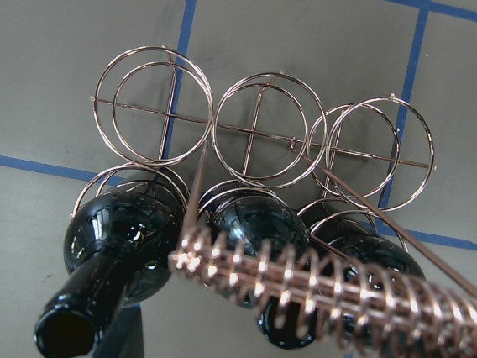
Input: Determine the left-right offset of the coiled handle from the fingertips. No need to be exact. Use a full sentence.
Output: The left/right gap between the gripper fingers and the coiled handle measures 3 cm to the right.
